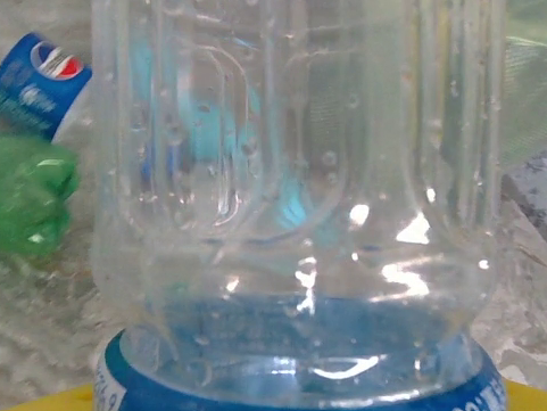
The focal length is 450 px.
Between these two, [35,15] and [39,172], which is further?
[35,15]

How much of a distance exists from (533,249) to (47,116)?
538mm

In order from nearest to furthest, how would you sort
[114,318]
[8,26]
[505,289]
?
[114,318], [8,26], [505,289]

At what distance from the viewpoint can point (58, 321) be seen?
243mm

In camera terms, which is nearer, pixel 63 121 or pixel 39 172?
pixel 39 172

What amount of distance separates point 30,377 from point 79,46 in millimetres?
261

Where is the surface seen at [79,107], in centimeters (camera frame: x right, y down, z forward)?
(-11.6, -5.8, 26.9)

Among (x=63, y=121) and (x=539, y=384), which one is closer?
(x=63, y=121)

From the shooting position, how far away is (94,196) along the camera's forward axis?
0.30 meters

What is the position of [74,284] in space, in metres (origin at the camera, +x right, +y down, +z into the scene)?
(-0.116, 0.046, 0.259)

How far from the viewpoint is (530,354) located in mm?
420

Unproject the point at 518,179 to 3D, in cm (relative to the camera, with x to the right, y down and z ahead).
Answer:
(36.3, -3.9, 65.6)

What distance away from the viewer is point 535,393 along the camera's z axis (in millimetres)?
74

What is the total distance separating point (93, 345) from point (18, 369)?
0.04 metres

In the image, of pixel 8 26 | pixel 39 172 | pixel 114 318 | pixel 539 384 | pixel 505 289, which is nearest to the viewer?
pixel 39 172

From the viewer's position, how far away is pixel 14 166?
21.5 centimetres

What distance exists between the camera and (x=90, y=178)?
302 millimetres

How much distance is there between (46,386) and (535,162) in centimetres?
65.8

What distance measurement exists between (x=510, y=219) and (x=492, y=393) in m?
0.55

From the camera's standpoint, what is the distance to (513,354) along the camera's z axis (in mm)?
408

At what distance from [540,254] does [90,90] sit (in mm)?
530

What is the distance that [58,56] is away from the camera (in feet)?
0.89

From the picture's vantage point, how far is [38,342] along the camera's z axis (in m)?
0.23
